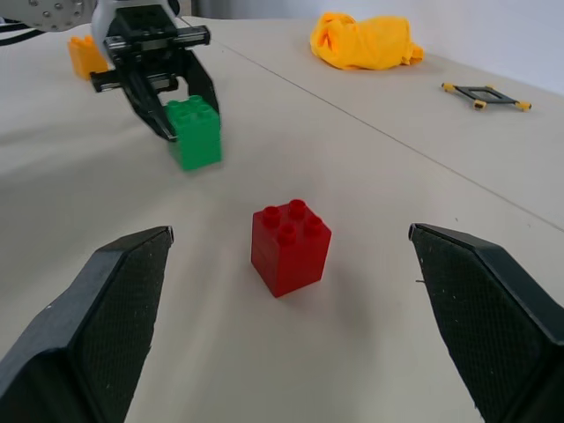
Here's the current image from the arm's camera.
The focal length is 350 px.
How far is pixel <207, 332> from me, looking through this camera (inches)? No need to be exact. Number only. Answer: 7
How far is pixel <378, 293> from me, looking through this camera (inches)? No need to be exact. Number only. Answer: 8
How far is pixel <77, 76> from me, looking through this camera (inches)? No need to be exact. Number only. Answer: 17
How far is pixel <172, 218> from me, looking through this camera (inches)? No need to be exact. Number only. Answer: 9
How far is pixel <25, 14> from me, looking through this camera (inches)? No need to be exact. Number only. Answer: 11
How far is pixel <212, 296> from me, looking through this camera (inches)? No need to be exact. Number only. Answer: 7
